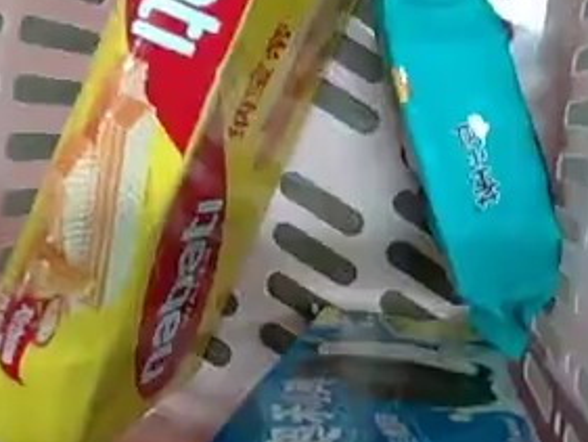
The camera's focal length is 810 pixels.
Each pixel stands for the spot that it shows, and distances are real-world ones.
* **point (7, 315) → point (291, 376) length:** 7.3 cm
* **camera depth of point (7, 315):** 21.1 cm
* **range to point (291, 376):** 19.2 cm
* **point (358, 112) ↔ point (193, 292) distance:** 8.5 cm
